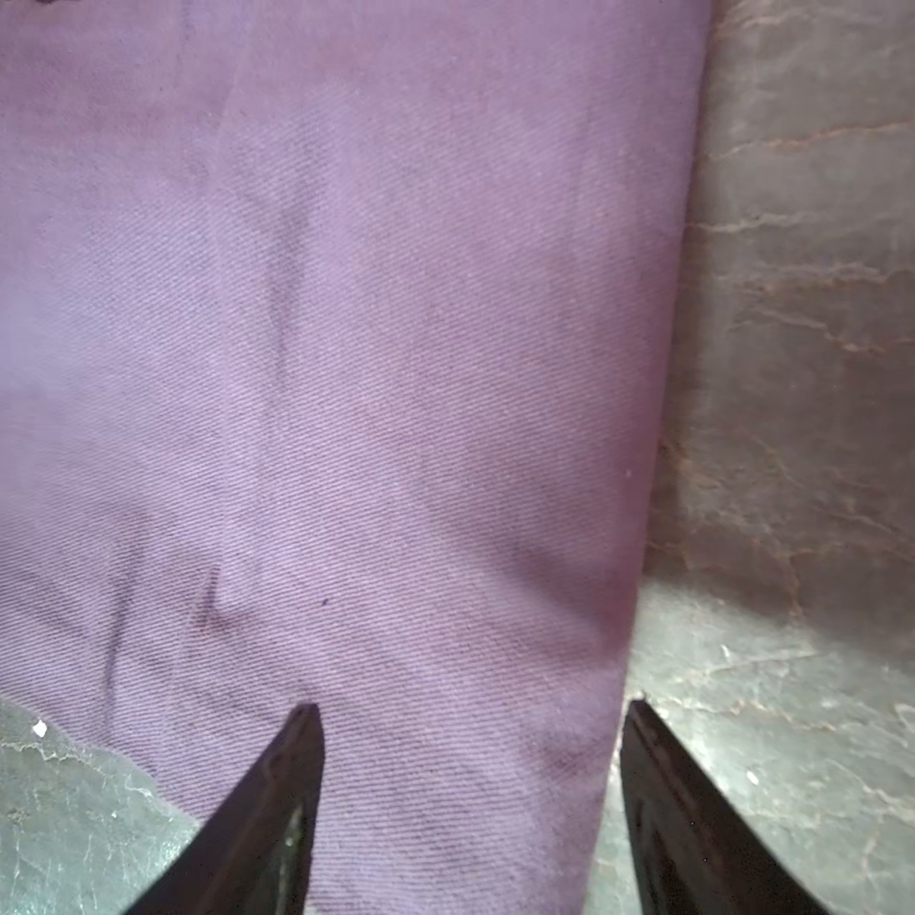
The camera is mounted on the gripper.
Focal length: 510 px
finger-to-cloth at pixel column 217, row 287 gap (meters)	0.14
